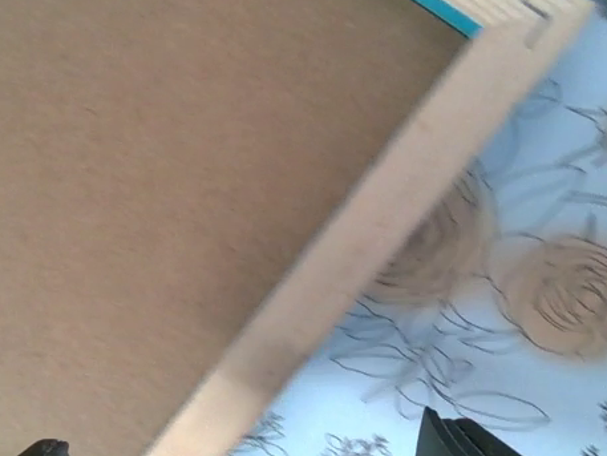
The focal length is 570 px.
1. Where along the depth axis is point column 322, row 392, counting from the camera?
Its depth is about 14.0 centimeters.
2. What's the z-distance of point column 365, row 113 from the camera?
Somewhere near 13.5 centimeters.
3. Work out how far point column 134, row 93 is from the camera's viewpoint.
Roughly 13.8 centimeters.
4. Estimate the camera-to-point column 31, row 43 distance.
Estimated at 14.0 centimeters.
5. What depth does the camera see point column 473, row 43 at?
The depth is 12.2 centimeters.
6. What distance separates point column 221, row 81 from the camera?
It's 13.8 centimeters away.
